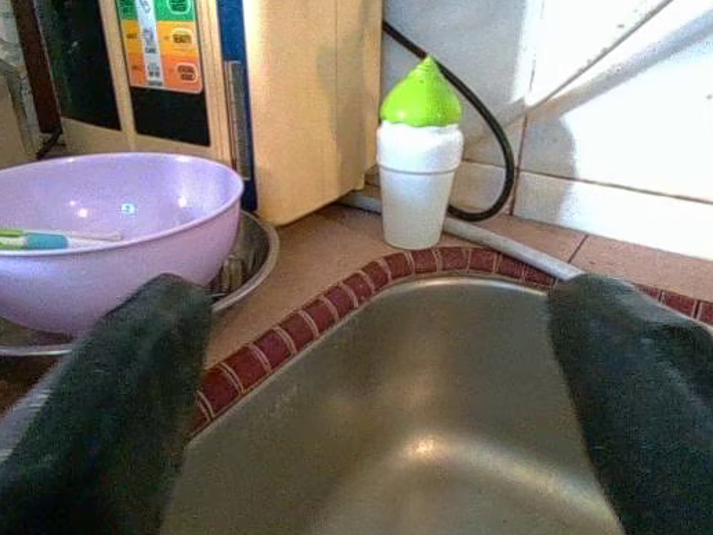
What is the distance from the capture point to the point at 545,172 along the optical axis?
1.306 feet

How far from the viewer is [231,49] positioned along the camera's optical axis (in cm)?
30.0

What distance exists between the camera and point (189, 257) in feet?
0.779

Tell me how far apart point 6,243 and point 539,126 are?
0.331m

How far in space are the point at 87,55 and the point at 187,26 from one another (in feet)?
0.340

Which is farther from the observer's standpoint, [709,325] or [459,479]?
[459,479]

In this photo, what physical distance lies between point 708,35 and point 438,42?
0.546ft

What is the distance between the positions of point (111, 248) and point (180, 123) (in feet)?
0.499

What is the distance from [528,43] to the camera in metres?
0.373

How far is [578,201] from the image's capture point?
392 mm

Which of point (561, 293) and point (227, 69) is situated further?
point (227, 69)

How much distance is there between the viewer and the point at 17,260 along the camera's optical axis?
0.661ft

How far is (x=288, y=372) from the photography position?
274mm

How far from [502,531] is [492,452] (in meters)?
0.049

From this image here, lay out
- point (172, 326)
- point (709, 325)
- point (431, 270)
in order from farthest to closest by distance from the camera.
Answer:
point (431, 270)
point (709, 325)
point (172, 326)

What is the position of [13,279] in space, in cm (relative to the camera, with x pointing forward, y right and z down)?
(20.3, -12.9, 0.5)

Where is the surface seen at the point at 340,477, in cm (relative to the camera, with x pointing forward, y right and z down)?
(33.7, -1.0, 12.6)

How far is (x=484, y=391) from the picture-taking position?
36.8cm

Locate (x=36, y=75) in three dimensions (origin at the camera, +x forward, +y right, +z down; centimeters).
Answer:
(41.1, -24.4, -14.7)

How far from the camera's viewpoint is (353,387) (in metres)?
0.327

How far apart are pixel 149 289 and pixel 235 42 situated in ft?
0.812

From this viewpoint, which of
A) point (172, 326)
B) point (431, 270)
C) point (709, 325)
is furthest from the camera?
point (431, 270)
